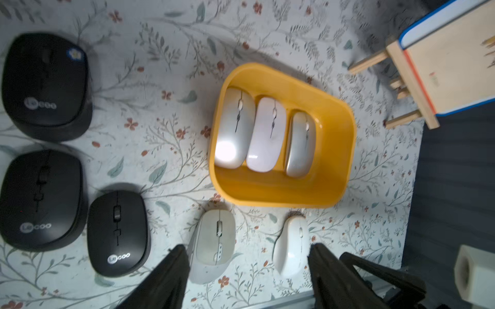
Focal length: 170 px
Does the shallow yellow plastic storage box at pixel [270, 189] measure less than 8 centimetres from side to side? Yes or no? no
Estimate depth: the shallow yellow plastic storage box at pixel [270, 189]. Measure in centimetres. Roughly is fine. 28
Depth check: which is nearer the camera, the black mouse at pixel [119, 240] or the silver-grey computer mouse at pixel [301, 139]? black mouse
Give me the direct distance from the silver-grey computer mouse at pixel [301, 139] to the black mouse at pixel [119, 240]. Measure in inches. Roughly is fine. 11
